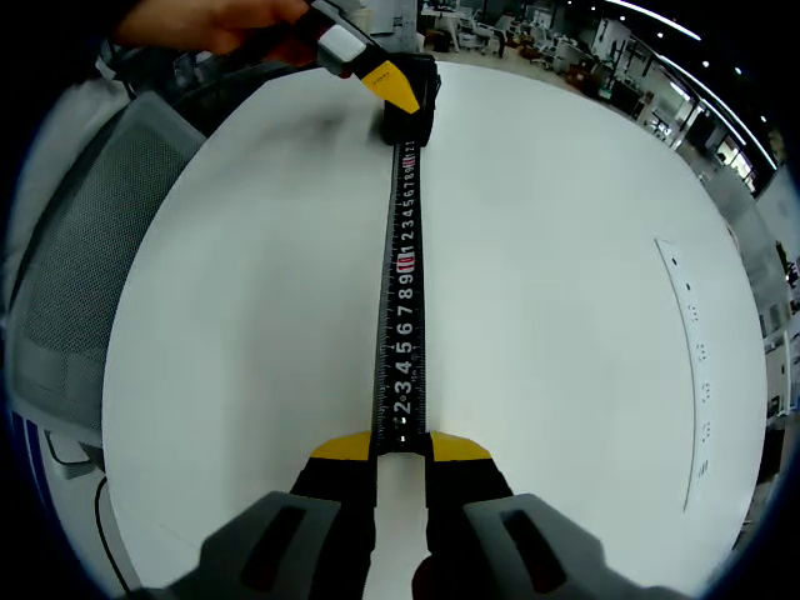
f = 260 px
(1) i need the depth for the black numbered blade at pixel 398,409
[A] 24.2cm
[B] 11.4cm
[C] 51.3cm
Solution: [B]
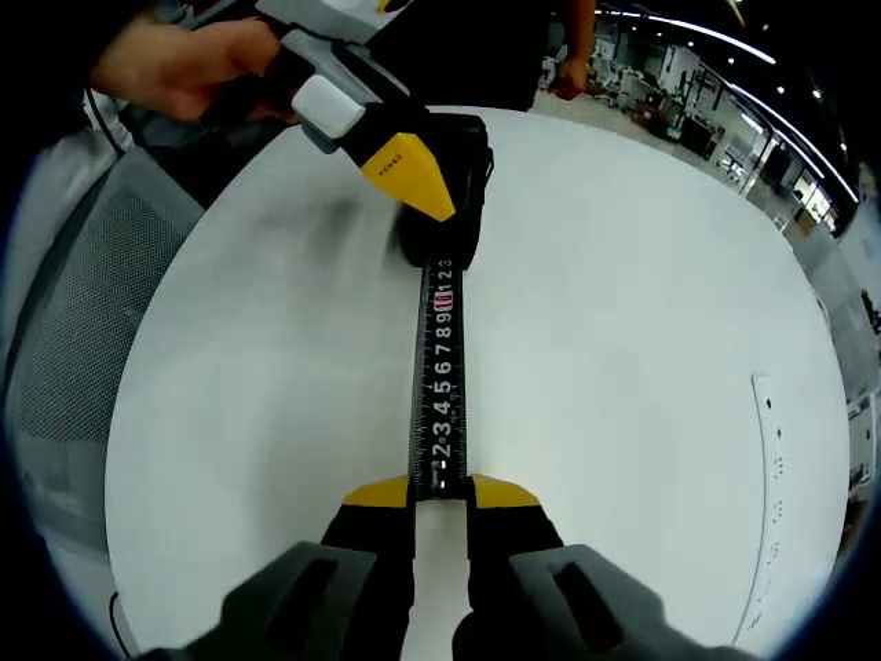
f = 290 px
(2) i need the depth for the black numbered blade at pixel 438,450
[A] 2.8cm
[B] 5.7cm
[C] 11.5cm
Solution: [C]
